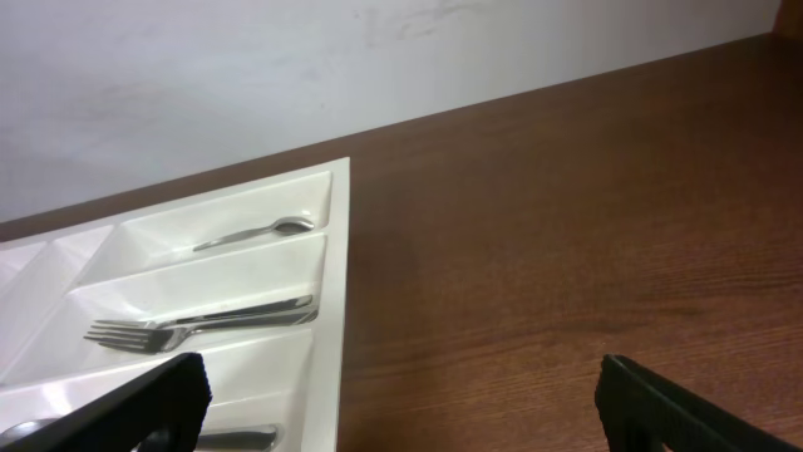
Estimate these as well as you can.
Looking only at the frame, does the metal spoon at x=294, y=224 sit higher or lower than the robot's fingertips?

higher

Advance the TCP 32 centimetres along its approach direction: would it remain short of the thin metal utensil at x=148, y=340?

no

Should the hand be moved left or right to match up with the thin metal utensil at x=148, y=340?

left

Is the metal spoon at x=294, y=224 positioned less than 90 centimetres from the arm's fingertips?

yes

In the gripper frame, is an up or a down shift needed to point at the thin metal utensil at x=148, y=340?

down

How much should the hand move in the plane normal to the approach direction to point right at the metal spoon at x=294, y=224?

11.3 centimetres to the left, then 10.9 centimetres down

